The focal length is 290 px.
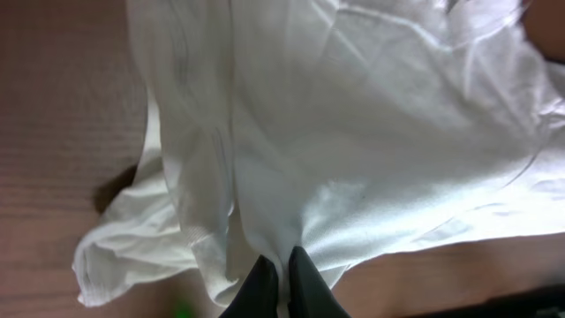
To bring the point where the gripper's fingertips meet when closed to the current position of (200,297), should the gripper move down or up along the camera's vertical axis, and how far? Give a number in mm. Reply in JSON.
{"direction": "down", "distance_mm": 84}

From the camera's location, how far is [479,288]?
1.235ft

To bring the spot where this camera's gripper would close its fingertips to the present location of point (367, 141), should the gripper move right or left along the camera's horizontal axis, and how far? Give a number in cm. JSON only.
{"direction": "right", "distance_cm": 5.3}

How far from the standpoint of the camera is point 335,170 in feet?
0.583

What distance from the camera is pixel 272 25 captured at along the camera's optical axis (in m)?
0.144

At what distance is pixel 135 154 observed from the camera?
16.2 cm

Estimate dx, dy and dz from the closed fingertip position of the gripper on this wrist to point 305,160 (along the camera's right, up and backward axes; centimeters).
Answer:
(1.3, 3.3, -7.6)

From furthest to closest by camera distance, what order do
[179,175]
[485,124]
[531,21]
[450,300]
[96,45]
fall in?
[450,300], [485,124], [531,21], [179,175], [96,45]

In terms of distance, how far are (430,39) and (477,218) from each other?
0.177 m

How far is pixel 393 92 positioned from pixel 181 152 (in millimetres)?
132

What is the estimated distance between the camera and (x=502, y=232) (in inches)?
11.50

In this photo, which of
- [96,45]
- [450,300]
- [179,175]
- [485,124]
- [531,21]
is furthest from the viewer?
[450,300]

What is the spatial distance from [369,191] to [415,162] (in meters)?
0.041

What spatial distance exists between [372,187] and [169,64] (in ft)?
0.456

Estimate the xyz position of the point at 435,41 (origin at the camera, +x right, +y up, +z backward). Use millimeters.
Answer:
(91, 71, -171)

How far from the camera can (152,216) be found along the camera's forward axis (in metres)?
0.165

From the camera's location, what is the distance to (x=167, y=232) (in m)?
0.173

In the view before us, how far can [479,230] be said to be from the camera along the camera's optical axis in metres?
0.272

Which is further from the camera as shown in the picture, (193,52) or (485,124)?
(485,124)

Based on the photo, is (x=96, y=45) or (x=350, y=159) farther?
(x=350, y=159)

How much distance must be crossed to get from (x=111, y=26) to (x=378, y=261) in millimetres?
277

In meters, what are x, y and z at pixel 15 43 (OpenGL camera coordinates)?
(-0.116, 0.050, -0.122)

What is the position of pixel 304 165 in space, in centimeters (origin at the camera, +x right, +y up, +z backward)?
(1.1, -0.4, -17.2)

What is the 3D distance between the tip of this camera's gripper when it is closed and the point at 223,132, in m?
0.082

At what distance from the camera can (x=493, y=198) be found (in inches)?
9.44

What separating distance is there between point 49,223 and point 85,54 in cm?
10.8

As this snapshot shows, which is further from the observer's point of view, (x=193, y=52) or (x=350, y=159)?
(x=350, y=159)
